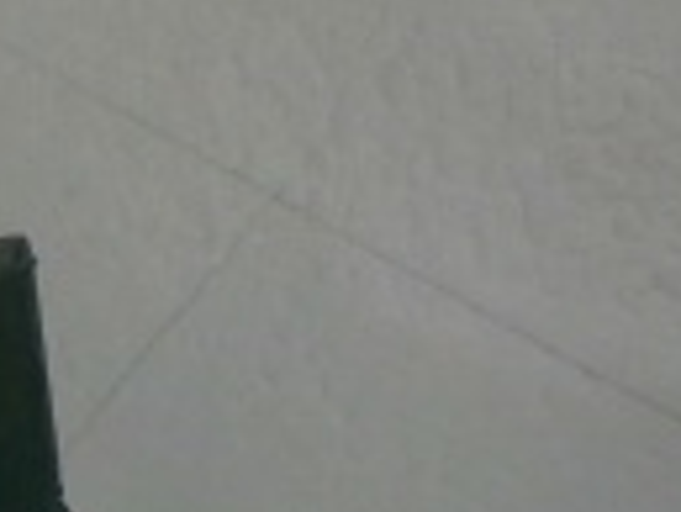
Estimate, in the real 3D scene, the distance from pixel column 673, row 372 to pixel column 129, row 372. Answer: 7.6 centimetres
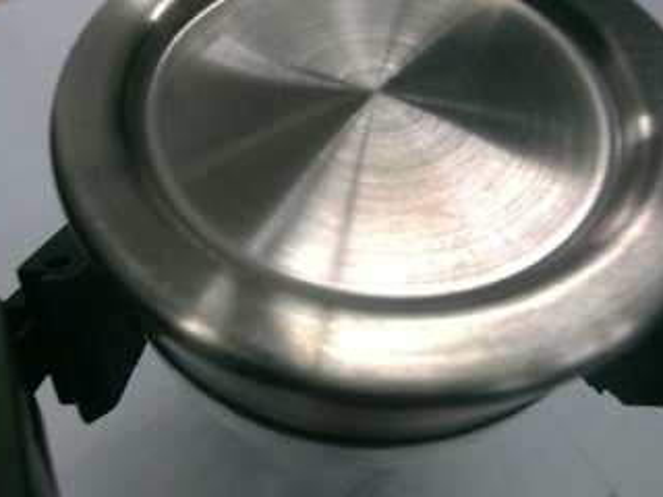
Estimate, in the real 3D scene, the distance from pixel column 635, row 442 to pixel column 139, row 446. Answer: 15.5 centimetres
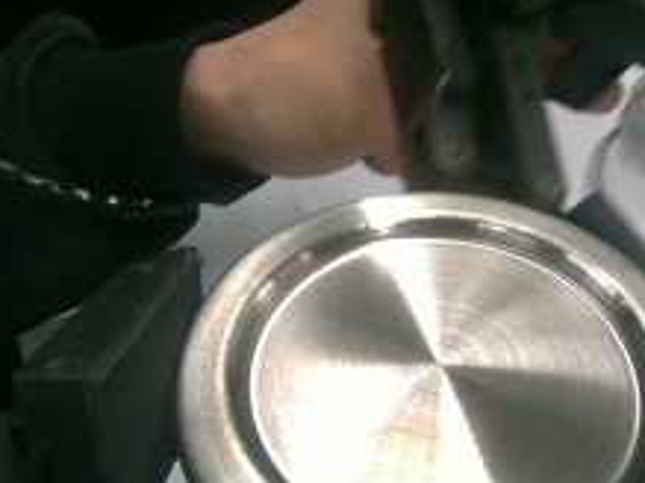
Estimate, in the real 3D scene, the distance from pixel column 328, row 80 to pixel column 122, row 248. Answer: 12.4 centimetres
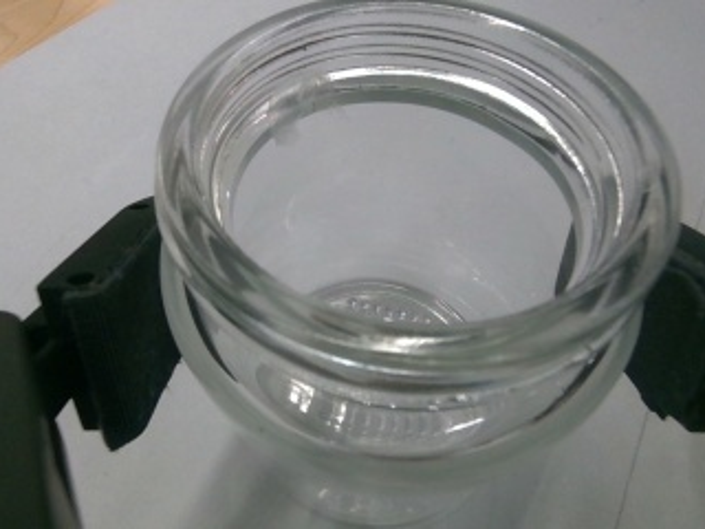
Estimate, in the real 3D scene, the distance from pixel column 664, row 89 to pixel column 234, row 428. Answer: 24.0 centimetres
